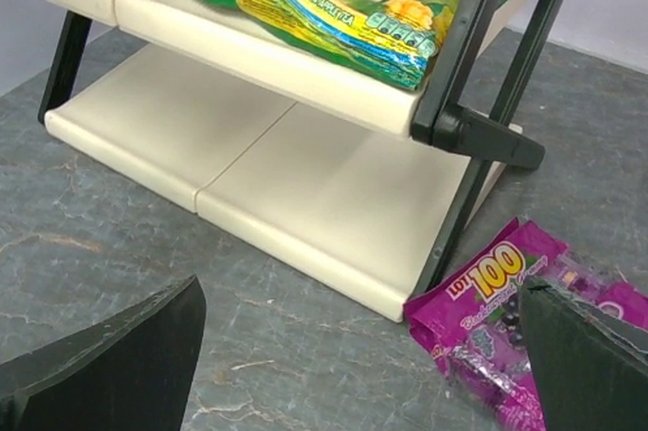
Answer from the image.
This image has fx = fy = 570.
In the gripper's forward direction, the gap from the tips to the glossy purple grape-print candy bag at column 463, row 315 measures 13 cm.
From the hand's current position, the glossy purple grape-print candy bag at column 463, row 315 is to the right.
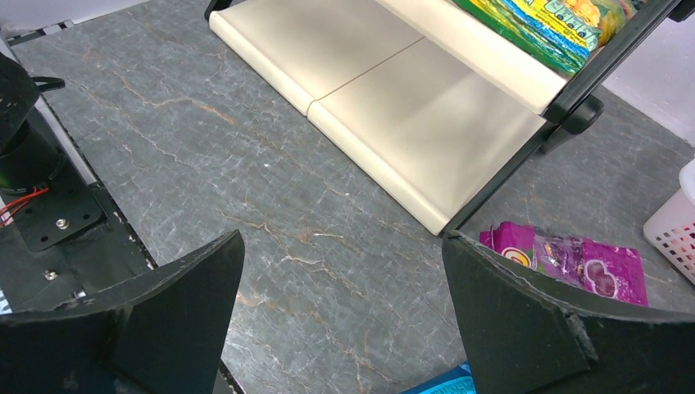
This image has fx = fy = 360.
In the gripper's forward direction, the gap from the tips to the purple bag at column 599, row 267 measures 9 cm.
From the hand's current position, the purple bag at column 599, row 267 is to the right.
